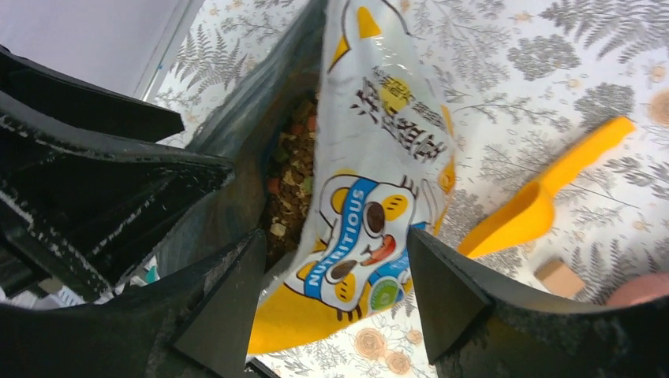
how far is the yellow scoop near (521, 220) in front of gripper along the direction its pointing 115 mm.
Lateral offset direction of the yellow scoop relative to the TCP: left or right? Right.
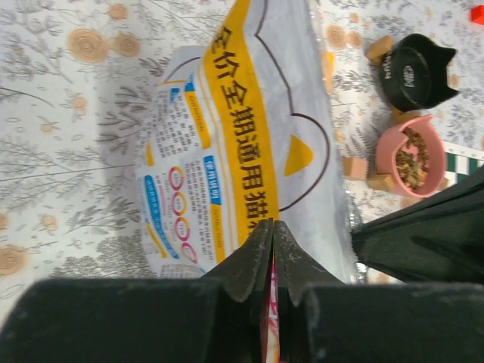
how far is the pink bowl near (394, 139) in front of gripper along the direction its pointing 301 mm.
Lateral offset direction of the pink bowl relative to the TCP: left or right? Right.
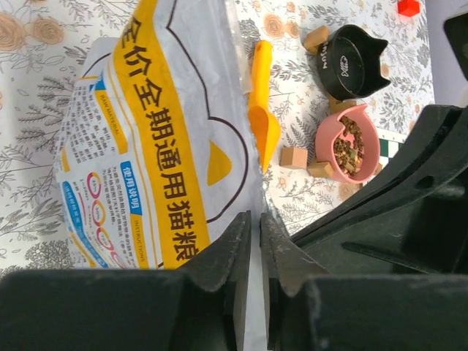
how far is the pink bowl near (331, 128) in front of gripper along the direction its pointing 306 mm.
Lateral offset direction of the yellow scoop relative to the TCP: left or right? Right.
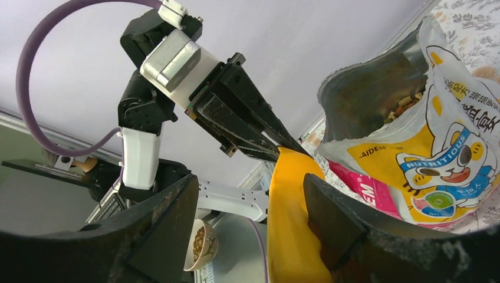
how far is the bag near (429, 154) in front of gripper along the direction its pointing 100 mm.
Lateral offset direction of the bag near (429, 154) relative to the TCP: left or right? Right.
